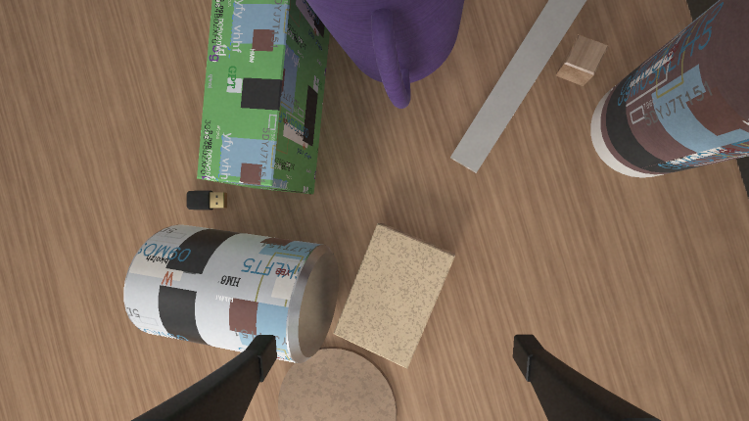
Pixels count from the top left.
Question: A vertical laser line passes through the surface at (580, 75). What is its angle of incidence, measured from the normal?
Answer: ~89°.

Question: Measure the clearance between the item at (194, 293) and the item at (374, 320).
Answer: ~0.4 cm.

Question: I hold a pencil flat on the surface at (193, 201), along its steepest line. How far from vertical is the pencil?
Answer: ~89°.

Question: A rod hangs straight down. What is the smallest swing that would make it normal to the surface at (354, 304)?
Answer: ~0°.

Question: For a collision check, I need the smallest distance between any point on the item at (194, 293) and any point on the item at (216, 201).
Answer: ~2.1 cm.

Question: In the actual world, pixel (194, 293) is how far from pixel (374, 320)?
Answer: ~10.9 cm.

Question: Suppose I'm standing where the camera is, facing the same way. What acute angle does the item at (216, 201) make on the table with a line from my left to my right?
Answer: ~1°.

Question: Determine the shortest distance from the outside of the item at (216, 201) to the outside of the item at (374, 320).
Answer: ~11.7 cm.

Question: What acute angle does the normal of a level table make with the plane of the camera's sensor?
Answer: ~77°.

